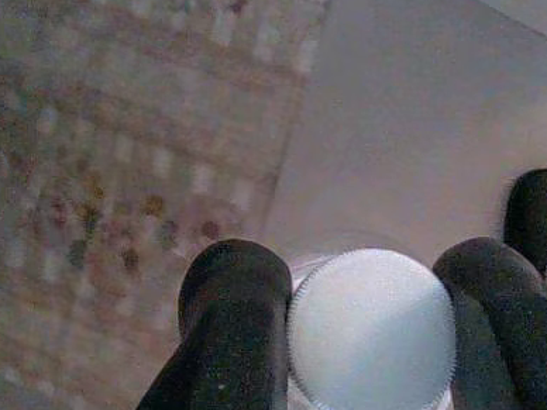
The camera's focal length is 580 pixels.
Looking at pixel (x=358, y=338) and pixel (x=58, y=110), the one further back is pixel (x=58, y=110).
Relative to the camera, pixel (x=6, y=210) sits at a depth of 77.6 centimetres.
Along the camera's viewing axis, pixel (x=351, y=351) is 8.5 centimetres out.
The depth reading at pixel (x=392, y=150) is 62.8 centimetres.
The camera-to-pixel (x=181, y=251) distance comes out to 71.5 centimetres.
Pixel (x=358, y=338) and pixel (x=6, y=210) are 77.8 centimetres apart.
